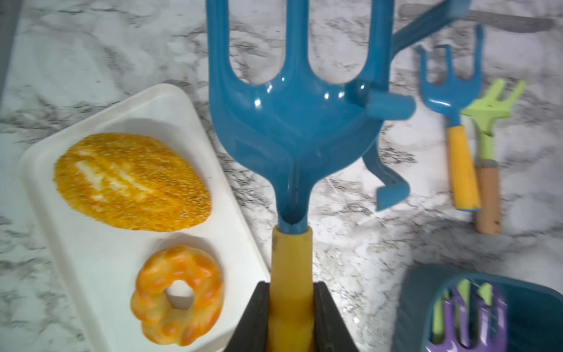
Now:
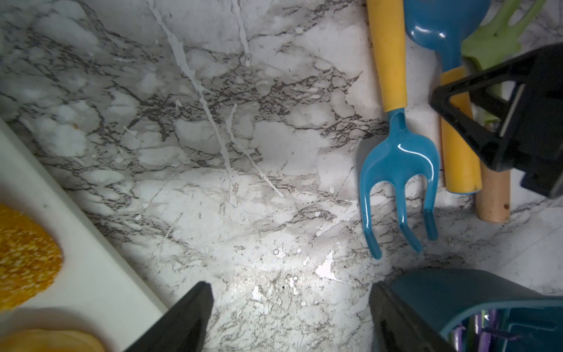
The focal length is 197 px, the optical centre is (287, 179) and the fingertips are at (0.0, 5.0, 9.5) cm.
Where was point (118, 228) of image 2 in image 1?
[240, 197]
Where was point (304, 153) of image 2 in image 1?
[353, 169]
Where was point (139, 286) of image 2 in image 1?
[248, 234]
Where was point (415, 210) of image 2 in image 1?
[432, 219]
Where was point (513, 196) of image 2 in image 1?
[515, 222]
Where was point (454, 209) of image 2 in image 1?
[465, 224]
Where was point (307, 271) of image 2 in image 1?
[349, 249]
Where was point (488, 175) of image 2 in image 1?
[487, 199]
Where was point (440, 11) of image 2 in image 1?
[445, 91]
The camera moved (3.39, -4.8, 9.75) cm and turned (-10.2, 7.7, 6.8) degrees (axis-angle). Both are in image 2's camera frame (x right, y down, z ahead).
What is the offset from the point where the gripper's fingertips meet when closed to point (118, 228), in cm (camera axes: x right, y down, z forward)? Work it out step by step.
Match in image 1: (240, 197)
Lens distortion: small
Without the rotation = (240, 197) rotated by (10.2, -7.7, -6.8) degrees = (212, 169)
Shift in x = 212 - 118 = 94 px
Pixels from centre = 212 - 287 = -75 px
Depth = (focal length * move right - pixels from centre * move ahead) / shift = (197 * 3.39 - (-75) * 9.75) / 94 = (667.83 - (-731.25)) / 94 = 1399.08 / 94 = 14.9 cm
Right of the camera ≈ -12.8 cm
Down from the camera ≈ 3.5 cm
Offset = (right, down, depth) - fingertips = (-12.8, 3.5, 14.9) - (0.0, 5.0, 9.5) = (-12.8, -1.5, 5.4) cm
Would closing now pinch that exact spot? no
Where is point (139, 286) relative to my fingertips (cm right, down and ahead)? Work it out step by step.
Match in image 1: (248, 234)
Lens distortion: small
Without the rotation = (248, 234) rotated by (10.2, -7.7, -6.8) degrees = (226, 205)
Shift in x = 226 - 139 = 87 px
Pixels from centre = 226 - 287 = -61 px
Depth = (focal length * move right - pixels from centre * move ahead) / shift = (197 * 3.39 - (-61) * 9.75) / 87 = (667.83 - (-594.75)) / 87 = 1262.58 / 87 = 14.5 cm
Right of the camera ≈ -11.0 cm
Down from the camera ≈ 7.4 cm
Offset = (right, down, depth) - fingertips = (-11.0, 7.4, 14.5) - (0.0, 5.0, 9.5) = (-11.0, 2.4, 5.0) cm
Would closing now pinch that exact spot? no
